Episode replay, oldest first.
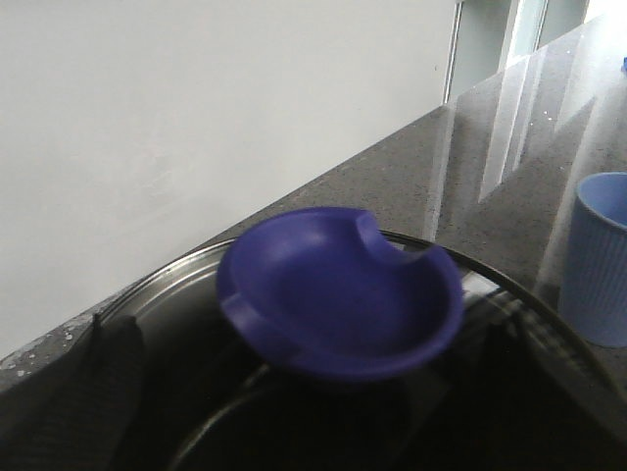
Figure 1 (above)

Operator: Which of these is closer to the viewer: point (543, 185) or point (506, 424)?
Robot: It looks like point (506, 424) is nearer.
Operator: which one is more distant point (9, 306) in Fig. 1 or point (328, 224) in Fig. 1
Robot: Point (9, 306) in Fig. 1.
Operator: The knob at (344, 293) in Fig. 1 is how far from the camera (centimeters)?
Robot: Somewhere near 13.1 cm.
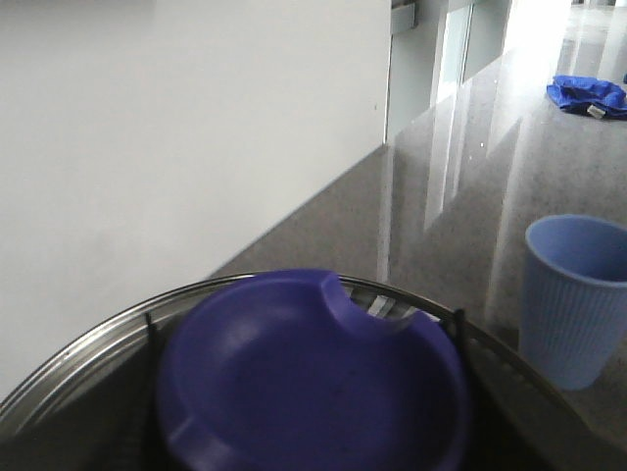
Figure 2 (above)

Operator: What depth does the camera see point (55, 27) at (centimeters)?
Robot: The camera is 28.8 cm from point (55, 27).
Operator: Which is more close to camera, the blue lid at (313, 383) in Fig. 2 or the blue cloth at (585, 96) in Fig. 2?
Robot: Closer: the blue lid
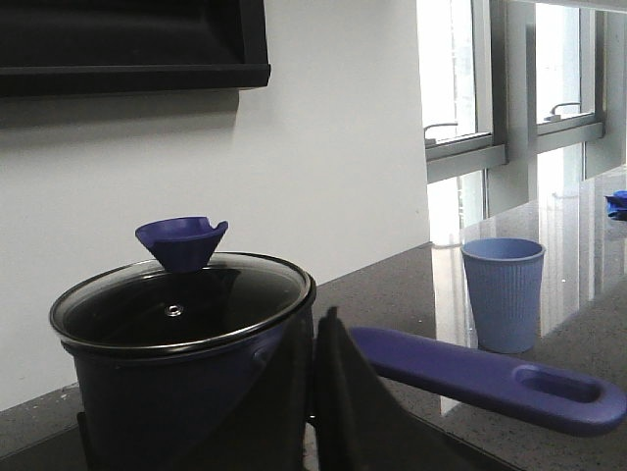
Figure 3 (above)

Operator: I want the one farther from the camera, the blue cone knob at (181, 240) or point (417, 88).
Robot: Point (417, 88), it's more distant.
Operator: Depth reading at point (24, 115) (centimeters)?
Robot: Close to 46.7 cm.
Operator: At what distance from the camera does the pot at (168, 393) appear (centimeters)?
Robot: About 26.1 cm.
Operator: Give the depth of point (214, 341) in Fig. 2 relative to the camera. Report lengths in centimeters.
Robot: Close to 10.4 cm.
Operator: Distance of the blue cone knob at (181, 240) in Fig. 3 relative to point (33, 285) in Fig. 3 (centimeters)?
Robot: 27.8 cm
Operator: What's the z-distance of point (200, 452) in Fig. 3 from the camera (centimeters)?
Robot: It's 6.2 cm away.
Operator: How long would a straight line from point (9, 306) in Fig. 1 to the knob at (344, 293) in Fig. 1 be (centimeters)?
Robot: Approximately 29.1 cm.
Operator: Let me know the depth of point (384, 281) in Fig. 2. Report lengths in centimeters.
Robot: About 47.7 cm.
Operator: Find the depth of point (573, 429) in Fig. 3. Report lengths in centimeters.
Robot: It's about 15.8 cm away.
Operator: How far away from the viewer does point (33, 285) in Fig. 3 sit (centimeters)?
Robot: Point (33, 285) in Fig. 3 sits about 48.7 cm away.
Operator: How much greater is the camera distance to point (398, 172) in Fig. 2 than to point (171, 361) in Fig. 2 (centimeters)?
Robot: About 59.5 cm.
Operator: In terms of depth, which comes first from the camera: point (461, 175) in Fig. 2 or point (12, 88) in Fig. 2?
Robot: Going with point (12, 88) in Fig. 2.
